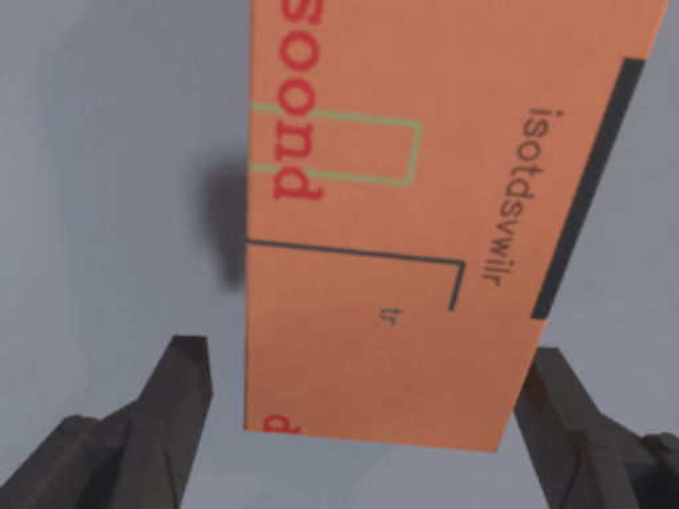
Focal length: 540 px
Operator: With the box seen at (419, 203) as zero, what's the depth of the surface at (19, 69)?
A) 62 millimeters
B) 36 millimeters
C) 21 millimeters
Robot: B
Operator: Give me the depth of the surface at (207, 253).
A) 159 millimeters
B) 40 millimeters
C) 80 millimeters
Robot: A
Operator: the surface at (677, 369) or the surface at (194, 495) nearer to camera
A) the surface at (677, 369)
B) the surface at (194, 495)
Robot: A
Operator: What's the depth of the surface at (40, 420) in this frame?
A) 133 millimeters
B) 198 millimeters
Robot: B
Operator: What's the range from the camera to the surface at (459, 457)?
A) 112 millimeters
B) 203 millimeters
C) 62 millimeters
D) 367 millimeters
Robot: B
